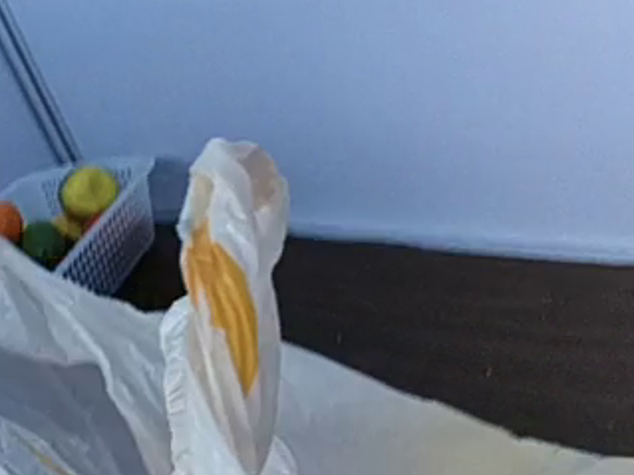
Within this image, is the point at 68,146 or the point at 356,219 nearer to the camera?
the point at 356,219

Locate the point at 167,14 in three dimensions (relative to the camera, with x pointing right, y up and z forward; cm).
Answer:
(-15.8, 24.0, 68.8)

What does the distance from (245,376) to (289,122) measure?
2.001 feet

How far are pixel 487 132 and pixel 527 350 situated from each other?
0.191 m

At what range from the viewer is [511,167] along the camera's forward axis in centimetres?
58.7

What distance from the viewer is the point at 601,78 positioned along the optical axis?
49.5 cm

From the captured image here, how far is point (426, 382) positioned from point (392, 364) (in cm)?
4.1

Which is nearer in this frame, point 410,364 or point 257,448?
point 257,448

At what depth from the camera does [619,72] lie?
1.592 ft

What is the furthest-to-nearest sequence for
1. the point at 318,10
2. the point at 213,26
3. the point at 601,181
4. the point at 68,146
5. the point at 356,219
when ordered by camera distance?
the point at 68,146 → the point at 356,219 → the point at 213,26 → the point at 318,10 → the point at 601,181

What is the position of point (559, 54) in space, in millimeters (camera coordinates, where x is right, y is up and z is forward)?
(196, 142, 503)

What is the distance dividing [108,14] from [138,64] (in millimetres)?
70

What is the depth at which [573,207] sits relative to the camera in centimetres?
57.5

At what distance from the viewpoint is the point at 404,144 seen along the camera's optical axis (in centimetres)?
63.4

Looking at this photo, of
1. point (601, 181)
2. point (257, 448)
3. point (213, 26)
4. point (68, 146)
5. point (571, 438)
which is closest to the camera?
point (257, 448)

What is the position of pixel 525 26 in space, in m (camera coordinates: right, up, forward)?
(0.170, 0.164, 0.505)

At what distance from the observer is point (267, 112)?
0.698 m

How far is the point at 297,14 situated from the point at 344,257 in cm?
26.5

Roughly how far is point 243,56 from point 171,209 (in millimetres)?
281

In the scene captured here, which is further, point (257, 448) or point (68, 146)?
point (68, 146)

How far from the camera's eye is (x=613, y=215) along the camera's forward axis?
558 millimetres

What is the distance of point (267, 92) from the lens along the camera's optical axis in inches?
26.86

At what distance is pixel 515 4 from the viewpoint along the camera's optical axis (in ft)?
1.638
